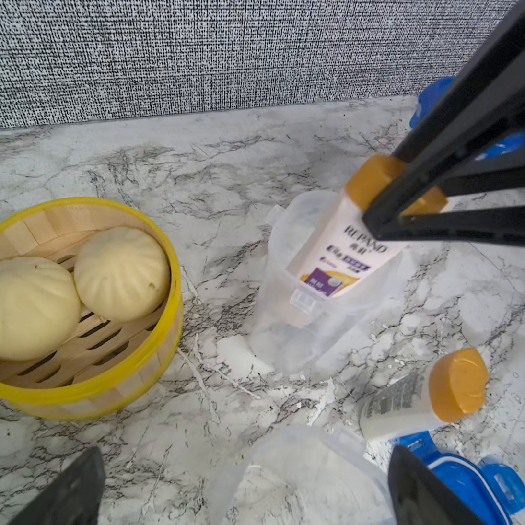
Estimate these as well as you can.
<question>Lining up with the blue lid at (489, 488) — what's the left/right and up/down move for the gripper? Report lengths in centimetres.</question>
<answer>Right by 19.8 cm, down by 16.5 cm</answer>
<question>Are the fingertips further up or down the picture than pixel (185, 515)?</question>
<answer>Up</answer>
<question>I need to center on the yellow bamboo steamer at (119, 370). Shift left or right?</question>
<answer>Left</answer>
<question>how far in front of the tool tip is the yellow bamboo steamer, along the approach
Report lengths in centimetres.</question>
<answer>Roughly 10.0 cm</answer>
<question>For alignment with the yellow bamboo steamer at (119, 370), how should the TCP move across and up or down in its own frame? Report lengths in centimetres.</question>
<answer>Left by 7.9 cm, down by 5.8 cm</answer>
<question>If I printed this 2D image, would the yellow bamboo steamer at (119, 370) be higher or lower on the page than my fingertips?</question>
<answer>Higher</answer>
